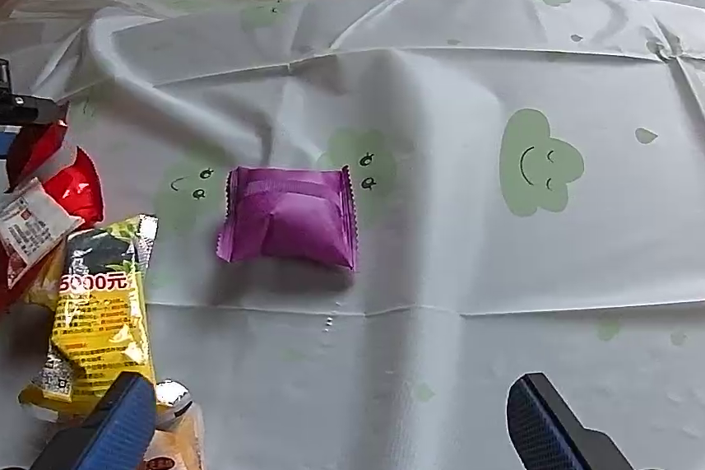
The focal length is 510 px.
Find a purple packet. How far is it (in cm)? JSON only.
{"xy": [289, 218], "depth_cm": 22.1}
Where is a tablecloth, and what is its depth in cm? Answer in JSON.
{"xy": [581, 321], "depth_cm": 19.4}
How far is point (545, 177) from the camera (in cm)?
23.6
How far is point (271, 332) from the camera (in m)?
0.221
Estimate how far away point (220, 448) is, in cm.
19.6
